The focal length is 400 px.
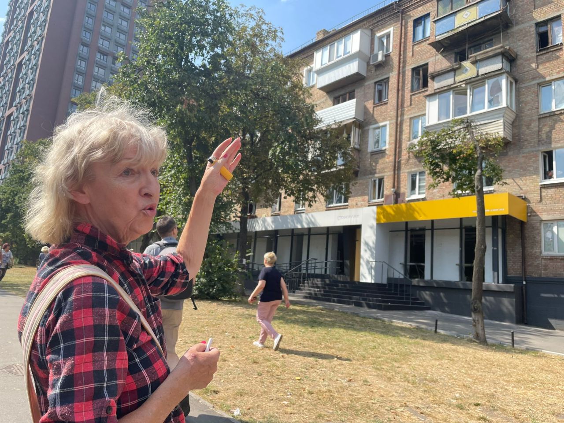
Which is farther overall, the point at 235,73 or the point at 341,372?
the point at 235,73

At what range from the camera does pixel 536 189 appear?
56.4 feet

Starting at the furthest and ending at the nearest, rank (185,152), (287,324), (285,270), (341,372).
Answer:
1. (285,270)
2. (185,152)
3. (287,324)
4. (341,372)

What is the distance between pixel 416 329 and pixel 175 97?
1094 centimetres

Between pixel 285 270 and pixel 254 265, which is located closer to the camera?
pixel 285 270

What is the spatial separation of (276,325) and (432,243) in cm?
1271

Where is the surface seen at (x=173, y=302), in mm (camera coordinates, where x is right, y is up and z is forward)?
(-1411, -1188, 5184)

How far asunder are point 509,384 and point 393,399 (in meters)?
2.47

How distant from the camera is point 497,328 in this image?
1407cm

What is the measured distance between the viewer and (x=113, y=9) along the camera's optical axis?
67812 mm

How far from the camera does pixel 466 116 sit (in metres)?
18.8

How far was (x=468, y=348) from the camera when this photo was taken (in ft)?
30.8

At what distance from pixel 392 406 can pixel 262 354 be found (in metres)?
2.83

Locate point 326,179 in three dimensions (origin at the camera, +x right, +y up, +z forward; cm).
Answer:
(209, 153, 1884)

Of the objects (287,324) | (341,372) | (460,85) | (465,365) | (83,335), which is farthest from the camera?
(460,85)

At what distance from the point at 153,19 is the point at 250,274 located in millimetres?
10704

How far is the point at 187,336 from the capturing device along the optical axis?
8164 millimetres

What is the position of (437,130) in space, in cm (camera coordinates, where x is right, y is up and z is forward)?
(772, 404, 1983)

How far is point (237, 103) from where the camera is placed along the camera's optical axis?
51.6 ft

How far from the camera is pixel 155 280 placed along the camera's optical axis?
5.33 ft

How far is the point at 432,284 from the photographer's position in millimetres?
18781

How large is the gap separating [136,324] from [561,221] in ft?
63.3

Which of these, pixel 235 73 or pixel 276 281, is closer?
pixel 276 281
